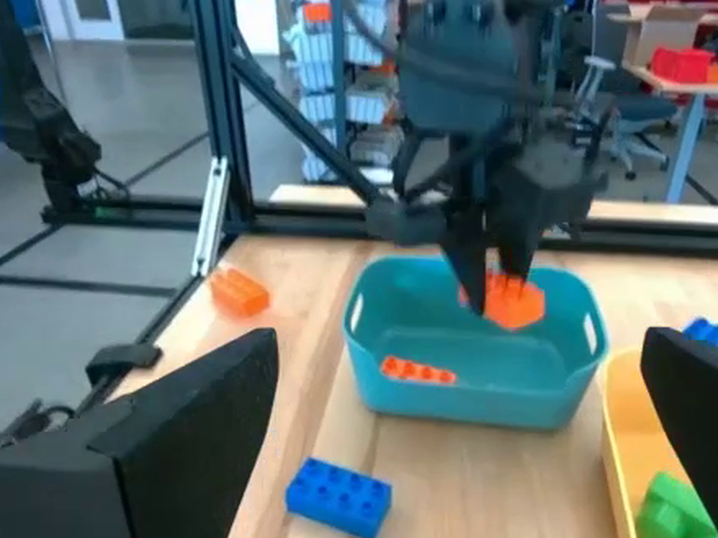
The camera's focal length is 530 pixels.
After turning the image a quarter turn counterclockwise, would the green block @ (x=674, y=524) sit above or below the blue block @ (x=336, y=497)? above
From the camera's view, which way should the green block @ (x=674, y=524) be slid if it is meant to get closer to the blue block @ (x=336, y=497) sideways: left or right? left
